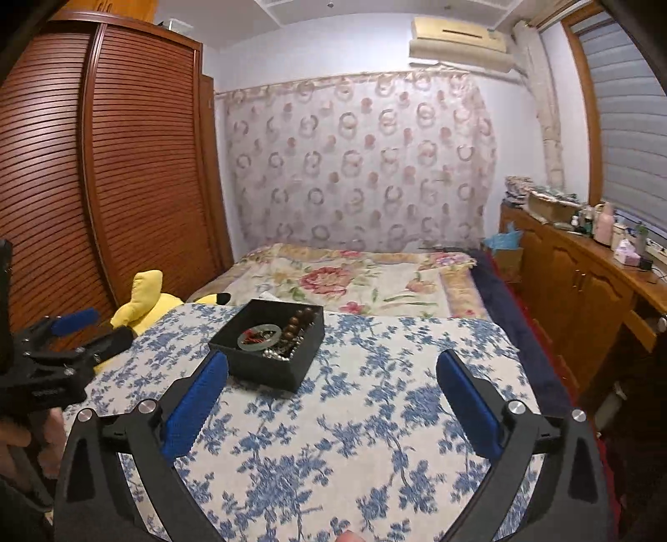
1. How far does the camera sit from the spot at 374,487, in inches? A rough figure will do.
I'd say 7 inches.
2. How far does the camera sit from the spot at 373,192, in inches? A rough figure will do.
I'd say 79 inches.
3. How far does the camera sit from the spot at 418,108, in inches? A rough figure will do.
I'd say 64 inches.
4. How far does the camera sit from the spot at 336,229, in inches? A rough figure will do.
I'd say 86 inches.
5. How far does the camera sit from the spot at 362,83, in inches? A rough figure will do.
I'd say 63 inches.
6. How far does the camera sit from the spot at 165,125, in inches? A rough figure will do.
I'd say 33 inches.
